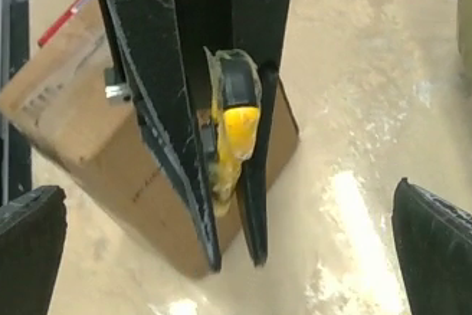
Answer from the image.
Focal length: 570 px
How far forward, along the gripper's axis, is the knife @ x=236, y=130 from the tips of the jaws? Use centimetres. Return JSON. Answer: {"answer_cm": 1.3}
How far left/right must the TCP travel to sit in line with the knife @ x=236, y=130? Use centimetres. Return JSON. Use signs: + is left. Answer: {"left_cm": -0.3}
